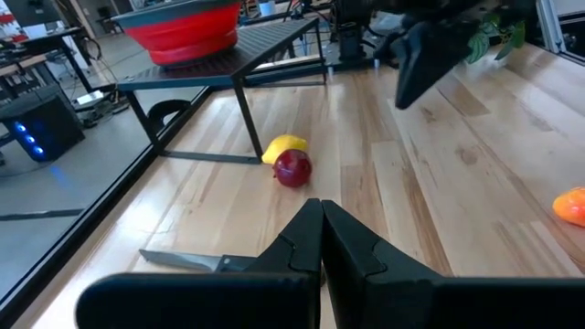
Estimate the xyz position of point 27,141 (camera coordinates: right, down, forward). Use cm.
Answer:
(-251.5, -24.2, 276.3)

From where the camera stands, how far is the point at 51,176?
257.9 centimetres

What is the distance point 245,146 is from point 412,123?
26.9cm

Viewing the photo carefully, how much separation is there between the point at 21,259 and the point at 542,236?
7.777ft

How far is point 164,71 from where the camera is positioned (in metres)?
0.44

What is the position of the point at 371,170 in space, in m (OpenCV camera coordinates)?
(0.098, 0.004, 0.375)

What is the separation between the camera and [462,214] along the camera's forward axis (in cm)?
28.8

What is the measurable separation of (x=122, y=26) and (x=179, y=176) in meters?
0.22

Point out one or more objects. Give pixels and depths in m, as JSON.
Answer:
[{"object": "red fruit", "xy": [292, 169], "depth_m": 0.356}]

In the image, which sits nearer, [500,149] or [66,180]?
[500,149]

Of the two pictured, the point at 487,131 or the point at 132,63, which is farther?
the point at 132,63

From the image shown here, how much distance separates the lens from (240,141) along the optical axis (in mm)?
522

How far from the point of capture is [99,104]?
3576 mm

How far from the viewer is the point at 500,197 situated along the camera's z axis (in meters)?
0.29

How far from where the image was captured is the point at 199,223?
0.36m

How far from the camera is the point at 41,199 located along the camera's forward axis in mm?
2261

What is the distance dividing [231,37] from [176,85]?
12.4 cm

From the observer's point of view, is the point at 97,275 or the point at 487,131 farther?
the point at 487,131
